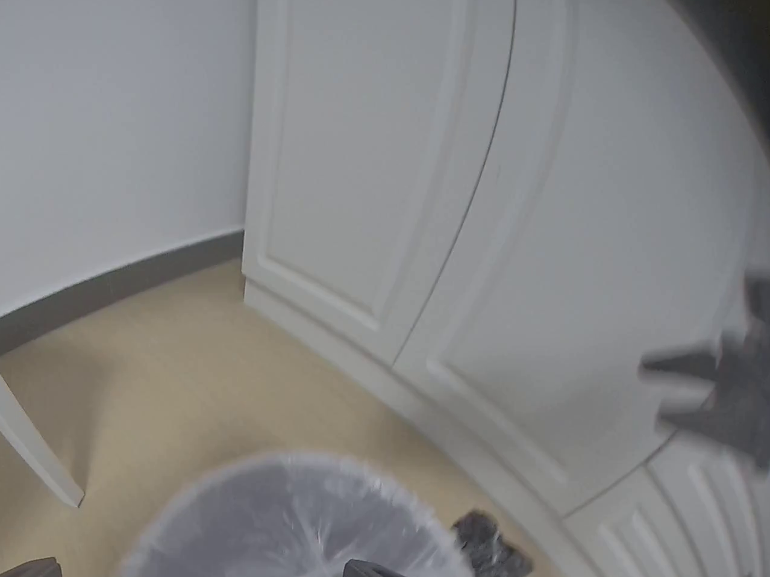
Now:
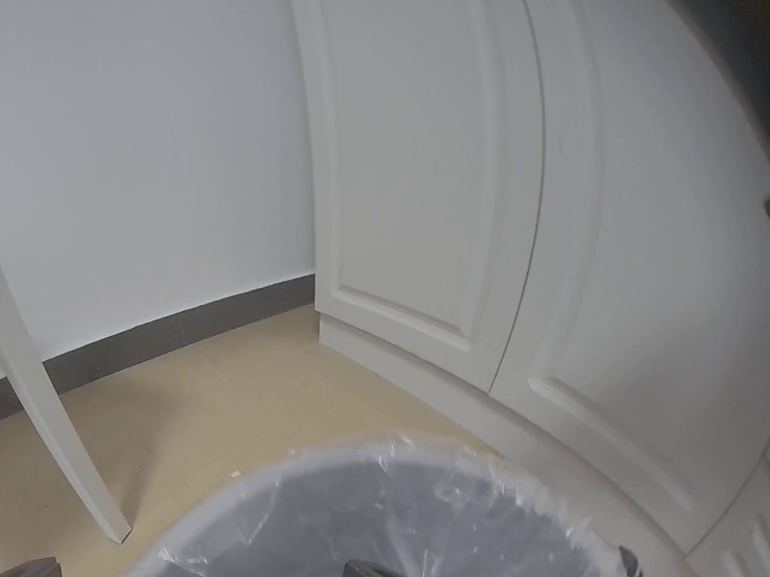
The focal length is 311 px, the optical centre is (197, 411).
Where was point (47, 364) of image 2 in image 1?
out of view
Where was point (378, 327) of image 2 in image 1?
[300, 298]
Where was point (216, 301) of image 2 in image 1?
[145, 258]
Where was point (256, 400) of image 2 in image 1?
[186, 363]
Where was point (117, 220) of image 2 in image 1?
[45, 179]
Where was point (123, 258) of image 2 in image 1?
[51, 219]
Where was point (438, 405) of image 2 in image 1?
[348, 370]
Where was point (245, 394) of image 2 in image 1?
[175, 357]
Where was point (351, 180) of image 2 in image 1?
[289, 158]
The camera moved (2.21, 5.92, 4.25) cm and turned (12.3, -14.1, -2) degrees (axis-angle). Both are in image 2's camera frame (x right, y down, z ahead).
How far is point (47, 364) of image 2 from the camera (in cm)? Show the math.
In image 1: out of view, so can't triangulate
Depth by eye ~ 65.7 cm
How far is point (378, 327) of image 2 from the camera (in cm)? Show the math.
In image 1: (300, 298)
Lens distortion: too large to triangulate
Depth by eye ~ 51.0 cm
